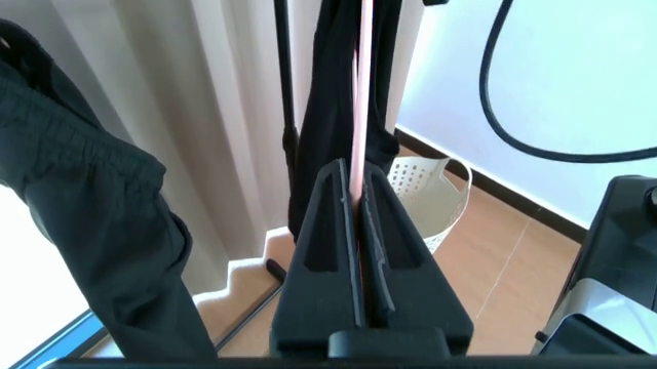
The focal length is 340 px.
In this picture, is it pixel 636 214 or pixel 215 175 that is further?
pixel 215 175

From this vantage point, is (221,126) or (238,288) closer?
(221,126)

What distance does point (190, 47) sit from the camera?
65.5cm

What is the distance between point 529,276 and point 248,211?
1.099 meters

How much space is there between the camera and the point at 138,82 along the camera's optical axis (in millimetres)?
632

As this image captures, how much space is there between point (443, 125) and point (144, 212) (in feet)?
4.572

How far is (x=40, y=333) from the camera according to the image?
102.0cm

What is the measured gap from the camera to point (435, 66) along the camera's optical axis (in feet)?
4.513

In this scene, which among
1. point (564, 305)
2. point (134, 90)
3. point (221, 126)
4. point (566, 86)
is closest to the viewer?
point (564, 305)

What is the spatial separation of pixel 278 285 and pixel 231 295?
18.0 centimetres

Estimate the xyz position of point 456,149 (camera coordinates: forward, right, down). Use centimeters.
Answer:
(152.3, 59.6, -14.3)

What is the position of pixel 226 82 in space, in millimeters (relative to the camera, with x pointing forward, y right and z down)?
(758, -227, -223)

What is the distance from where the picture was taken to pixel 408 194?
1.384 metres

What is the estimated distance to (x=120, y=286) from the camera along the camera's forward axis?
28.9cm

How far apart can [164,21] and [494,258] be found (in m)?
1.357

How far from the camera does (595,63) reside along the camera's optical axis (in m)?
1.004

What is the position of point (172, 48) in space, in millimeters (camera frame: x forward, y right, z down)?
(634, -293, -252)

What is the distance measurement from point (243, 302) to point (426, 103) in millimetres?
1142

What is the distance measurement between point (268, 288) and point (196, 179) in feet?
1.887

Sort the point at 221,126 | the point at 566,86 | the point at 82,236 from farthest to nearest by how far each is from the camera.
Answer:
1. the point at 566,86
2. the point at 221,126
3. the point at 82,236

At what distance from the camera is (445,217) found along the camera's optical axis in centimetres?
124.6

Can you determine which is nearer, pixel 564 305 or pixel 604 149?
pixel 564 305

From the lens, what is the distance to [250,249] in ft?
4.230
